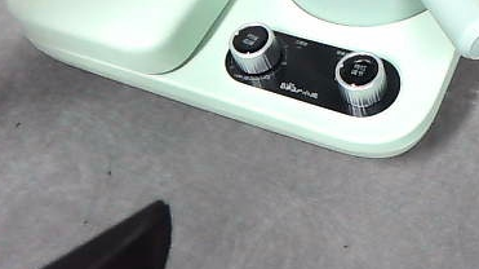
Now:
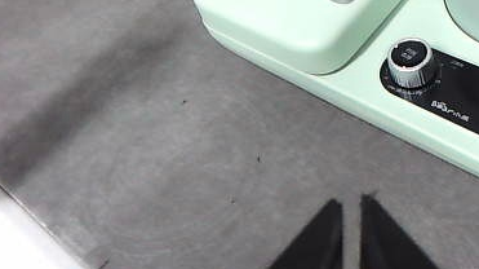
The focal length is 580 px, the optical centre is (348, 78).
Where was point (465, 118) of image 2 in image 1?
[314, 95]
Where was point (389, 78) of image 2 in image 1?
[234, 67]
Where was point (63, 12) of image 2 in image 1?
out of view
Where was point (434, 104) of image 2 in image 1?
[283, 86]
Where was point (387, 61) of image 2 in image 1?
[231, 50]
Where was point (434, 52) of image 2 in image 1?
[276, 34]
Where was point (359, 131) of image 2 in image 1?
[215, 125]
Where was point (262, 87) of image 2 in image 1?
[105, 96]
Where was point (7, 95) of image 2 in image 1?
out of view
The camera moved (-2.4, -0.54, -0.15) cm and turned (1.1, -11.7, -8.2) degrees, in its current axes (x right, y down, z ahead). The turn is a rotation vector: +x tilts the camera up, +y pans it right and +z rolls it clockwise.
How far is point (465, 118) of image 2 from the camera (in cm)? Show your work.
Same point in image 1: (314, 95)
Lens distortion: small
With the camera's turn undone = (314, 95) rotated by (-1.1, 11.7, 8.2) degrees = (430, 110)
Shift in x = 430 - 465 = -35 px
Pixels from centre = 430 - 348 = 82 px
Depth = (focal length · move right - pixels from centre · move ahead) / shift = (580 · (-2.4) - 82 · (-0.15)) / (-35) = (-1392 - (-12.3)) / (-35) = -1379.7 / (-35) = 39.4 cm
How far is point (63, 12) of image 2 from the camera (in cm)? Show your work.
Same point in image 1: out of view, so can't triangulate
Depth ≈ 67.8 cm
